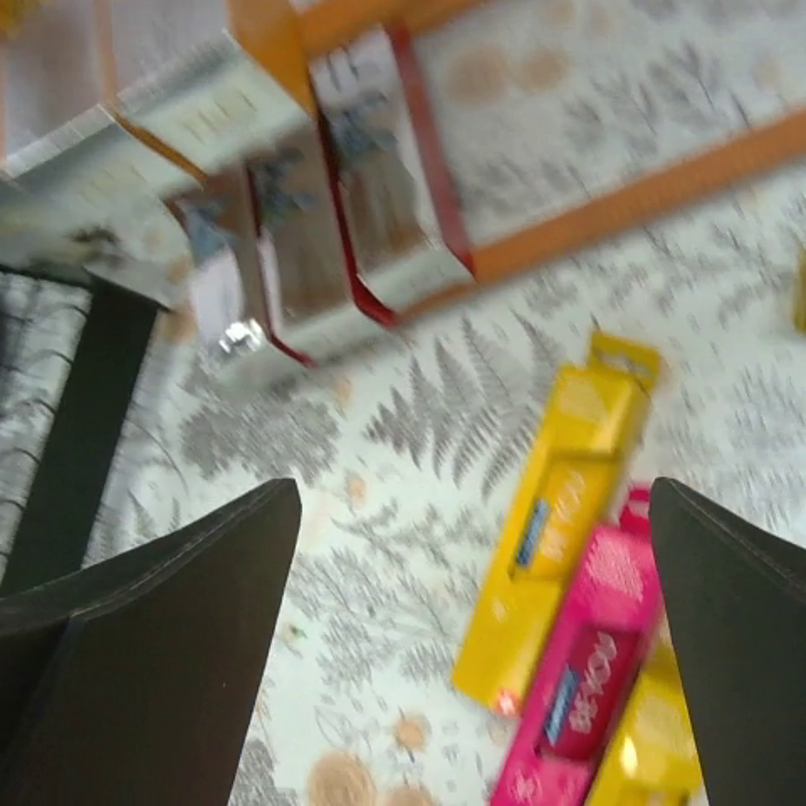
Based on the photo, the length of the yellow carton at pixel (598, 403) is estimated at 177mm.
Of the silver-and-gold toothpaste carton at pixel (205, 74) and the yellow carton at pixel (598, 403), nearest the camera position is the silver-and-gold toothpaste carton.
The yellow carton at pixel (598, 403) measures 37mm across.
